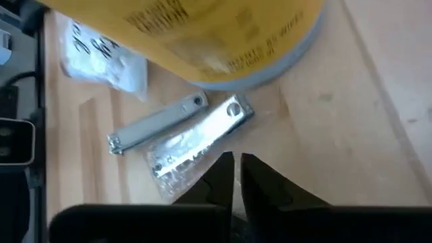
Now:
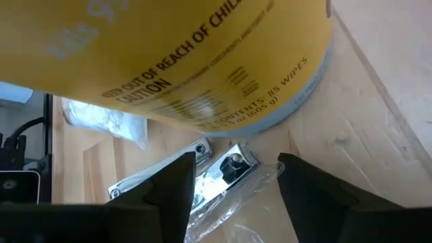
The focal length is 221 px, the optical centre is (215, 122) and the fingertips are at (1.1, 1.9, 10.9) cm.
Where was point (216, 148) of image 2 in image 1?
[213, 101]
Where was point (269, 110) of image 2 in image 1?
[265, 62]
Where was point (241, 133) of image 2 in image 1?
[236, 86]
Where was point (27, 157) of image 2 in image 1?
[19, 108]
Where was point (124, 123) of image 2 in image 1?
[124, 74]
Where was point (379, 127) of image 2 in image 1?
[357, 86]
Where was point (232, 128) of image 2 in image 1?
[230, 79]
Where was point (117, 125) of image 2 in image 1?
[116, 77]
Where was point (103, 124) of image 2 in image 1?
[103, 75]
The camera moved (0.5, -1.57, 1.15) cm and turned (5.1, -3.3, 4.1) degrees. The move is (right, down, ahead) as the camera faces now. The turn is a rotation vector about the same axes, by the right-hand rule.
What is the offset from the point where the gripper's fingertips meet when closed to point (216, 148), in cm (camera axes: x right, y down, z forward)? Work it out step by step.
Match in image 1: (213, 101)
Lens distortion: small
Without the rotation = (213, 101) rotated by (-5.1, 3.3, -4.1) degrees = (225, 120)
Parallax in y = 120 − 148 = -28 px
Pixels from centre = 120 − 122 = -2 px
Depth = (focal length × move down − pixels from centre × move ahead) / parallax = (221 × (-1.57) − (-2) × 1.15) / (-28) = (-346.97 − (-2.3)) / (-28) = -344.67 / (-28) = 12.3 cm
Right of the camera = (x − centre x) × depth / focal length = (216 − 215) × 12.3 / 221 = 0.1 cm
Down from the camera = (y − centre y) × depth / focal length = (148 − 122) × 12.3 / 221 = 1.4 cm
From the fingertips = (right, down, depth) − fingertips = (0.1, 1.4, 12.3) − (1.1, 1.9, 10.9) = (-1.0, -0.5, 1.4) cm
Between the fingers? maybe
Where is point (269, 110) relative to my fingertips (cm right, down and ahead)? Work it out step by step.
Match in image 1: (265, 62)
Lens distortion: small
Without the rotation = (265, 62) rotated by (-5.1, 3.3, -4.1) degrees = (274, 78)
Parallax in y = 78 − 110 = -32 px
Pixels from centre = 78 − 122 = -44 px
Depth = (focal length × move down − pixels from centre × move ahead) / parallax = (221 × (-1.57) − (-44) × 1.15) / (-32) = (-346.97 − (-50.6)) / (-32) = -296.37 / (-32) = 9.3 cm
Right of the camera = (x − centre x) × depth / focal length = (269 − 215) × 9.3 / 221 = 2.3 cm
Down from the camera = (y − centre y) × depth / focal length = (110 − 122) × 9.3 / 221 = -0.5 cm
From the fingertips = (right, down, depth) − fingertips = (2.3, -0.5, 9.3) − (1.1, 1.9, 10.9) = (1.2, -2.4, -1.6) cm
Between the fingers? no
